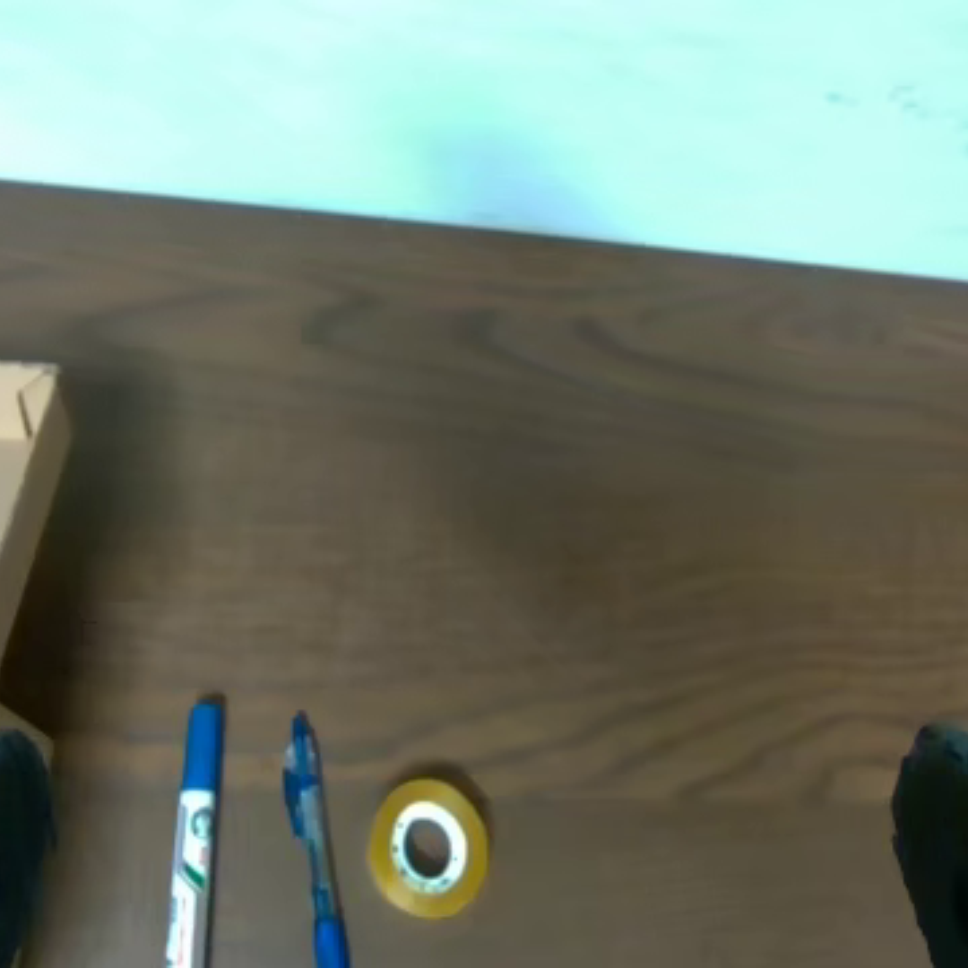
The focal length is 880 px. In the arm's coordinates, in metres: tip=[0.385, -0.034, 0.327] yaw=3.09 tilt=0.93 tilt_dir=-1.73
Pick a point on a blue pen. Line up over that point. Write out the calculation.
Blue pen: at (200, 775)
Spot straight below the gripper: (360, 911)
Gap right in the image ≈ -0.076 m
Gap up in the image ≈ 0.053 m
Image right, in the arm's axes = (cos(yaw), sin(yaw)) = (cos(3.09), sin(3.09)) = (-0.999, 0.052)
Image up, in the arm's axes = (-sin(yaw), cos(yaw)) = (-0.052, -0.999)
Move = gap right × image right + gap up × image up = -0.076 × (-0.999, 0.052) + 0.053 × (-0.052, -0.999) = (0.073, -0.057) m
New position = tip + move = (0.385, -0.034) + (0.073, -0.057) = (0.458, -0.091) m
Distance to move = √(0.073² + (-0.057)²) = 0.093 m
Lined up to begin with (within 0.02 m)? 0.093 ≥ 0.02, so no
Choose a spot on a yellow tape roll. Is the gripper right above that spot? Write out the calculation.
Yellow tape roll: at (428, 891)
Spot straight below the gripper: (360, 911)
Gap right in the image ≈ 0.029 m
Gap up in the image ≈ 0.007 m
Image right, in the arm's axes = (cos(yaw), sin(yaw)) = (cos(3.09), sin(3.09)) = (-0.999, 0.052)
Image up, in the arm's axes = (-sin(yaw), cos(yaw)) = (-0.052, -0.999)
Move = gap right × image right + gap up × image up = 0.029 × (-0.999, 0.052) + 0.007 × (-0.052, -0.999) = (-0.029, -0.005) m
New position = tip + move = (0.385, -0.034) + (-0.029, -0.005) = (0.356, -0.039) m
Distance to move = √((-0.029)² + (-0.005)²) = 0.029 m
Lined up (within 0.02 m)? 0.029 ≥ 0.02, so no
